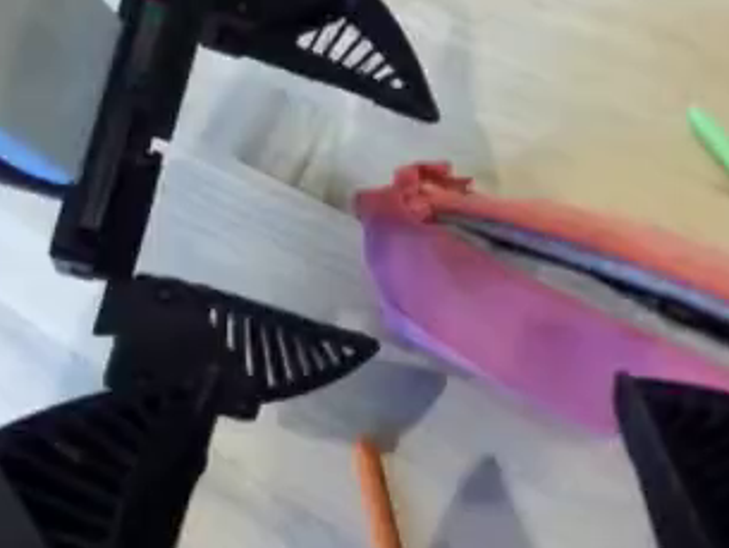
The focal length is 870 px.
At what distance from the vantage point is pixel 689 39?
1.391 feet

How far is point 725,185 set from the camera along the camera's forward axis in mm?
400

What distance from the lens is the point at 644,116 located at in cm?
42.2

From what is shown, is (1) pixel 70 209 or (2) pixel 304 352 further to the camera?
(2) pixel 304 352

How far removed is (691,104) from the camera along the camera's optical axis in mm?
415

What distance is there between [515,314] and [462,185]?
0.06 meters

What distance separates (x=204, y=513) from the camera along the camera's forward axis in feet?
1.45

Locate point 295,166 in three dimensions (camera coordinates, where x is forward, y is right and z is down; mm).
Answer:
(478, -37, -58)

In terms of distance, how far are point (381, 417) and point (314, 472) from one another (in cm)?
4.3

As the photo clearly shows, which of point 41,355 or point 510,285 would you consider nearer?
point 510,285

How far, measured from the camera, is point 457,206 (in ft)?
1.08

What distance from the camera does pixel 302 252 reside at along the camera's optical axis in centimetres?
46.3

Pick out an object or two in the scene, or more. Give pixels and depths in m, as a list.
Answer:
- bag (593, 329): 0.342 m

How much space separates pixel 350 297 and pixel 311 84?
4.91 inches

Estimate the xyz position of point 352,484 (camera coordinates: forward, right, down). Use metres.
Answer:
(0.422, -0.006, 0.102)

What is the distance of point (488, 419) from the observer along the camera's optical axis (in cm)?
40.8

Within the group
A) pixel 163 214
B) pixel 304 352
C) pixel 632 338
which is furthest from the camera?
pixel 163 214

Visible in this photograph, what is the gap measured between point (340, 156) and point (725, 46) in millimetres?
199
